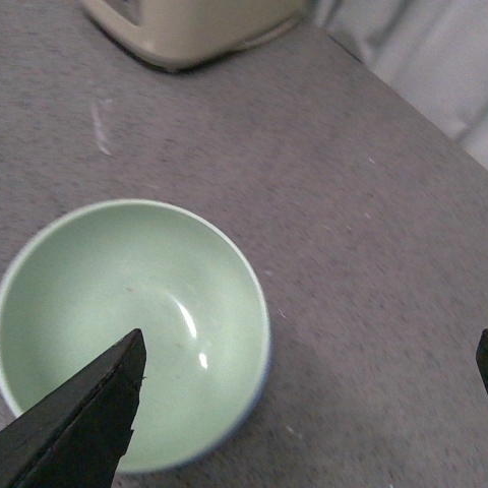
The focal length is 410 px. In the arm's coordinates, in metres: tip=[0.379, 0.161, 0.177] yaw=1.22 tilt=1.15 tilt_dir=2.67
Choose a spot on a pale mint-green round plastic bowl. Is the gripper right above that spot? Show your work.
Pale mint-green round plastic bowl: at (119, 266)
Where the gripper would land: (214, 434)
Offset right in the picture: about -0.068 m
Offset up in the picture: about 0.101 m
Picture right, in the arm's axes = (cos(yaw), sin(yaw)) = (cos(1.22), sin(1.22)) = (0.344, 0.939)
Picture up, in the arm's axes = (-sin(yaw), cos(yaw)) = (-0.939, 0.344)
Move = offset right * picture right + offset up * picture up = -0.068 * (0.344, 0.939) + 0.101 * (-0.939, 0.344) = (-0.118, -0.029) m
New position = tip + move = (0.379, 0.161) + (-0.118, -0.029) = (0.261, 0.132) m
Length of the move = sqrt((-0.118)^2 + (-0.029)^2) = 0.122 m
Lined up (within 0.02 m)? 0.122 >= 0.02, so no
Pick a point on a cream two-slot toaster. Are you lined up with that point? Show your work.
Cream two-slot toaster: at (175, 35)
Where the gripper would land: (214, 434)
Offset right in the picture: about -0.068 m
Offset up in the picture: about 0.338 m
Picture right, in the arm's axes = (cos(yaw), sin(yaw)) = (cos(1.22), sin(1.22)) = (0.344, 0.939)
Picture up, in the arm's axes = (-sin(yaw), cos(yaw)) = (-0.939, 0.344)
Move = offset right * picture right + offset up * picture up = -0.068 * (0.344, 0.939) + 0.338 * (-0.939, 0.344) = (-0.341, 0.052) m
New position = tip + move = (0.379, 0.161) + (-0.341, 0.052) = (0.038, 0.213) m
Length of the move = sqrt((-0.341)^2 + 0.052^2) = 0.345 m
Lined up (within 0.02 m)? 0.345 >= 0.02, so no
